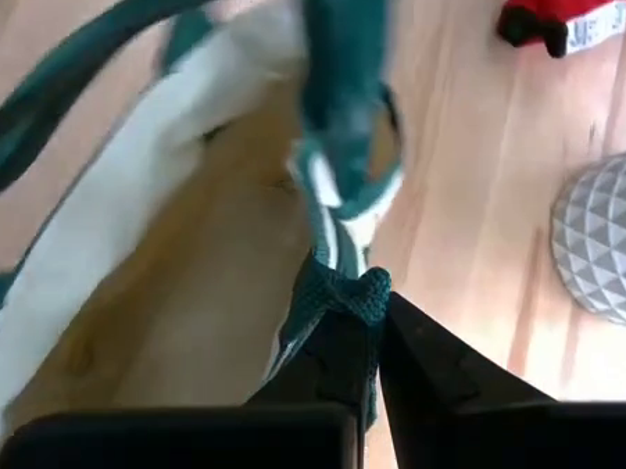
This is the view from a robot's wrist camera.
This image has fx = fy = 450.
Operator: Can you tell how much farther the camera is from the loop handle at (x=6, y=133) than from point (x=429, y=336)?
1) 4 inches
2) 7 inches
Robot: 2
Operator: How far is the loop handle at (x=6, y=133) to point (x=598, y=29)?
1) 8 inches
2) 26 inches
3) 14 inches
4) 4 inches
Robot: 3
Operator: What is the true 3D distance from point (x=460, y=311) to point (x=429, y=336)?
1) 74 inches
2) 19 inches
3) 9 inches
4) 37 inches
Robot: 3
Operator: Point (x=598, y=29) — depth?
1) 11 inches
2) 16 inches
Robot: 1
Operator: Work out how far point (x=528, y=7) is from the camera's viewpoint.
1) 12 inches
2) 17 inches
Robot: 1
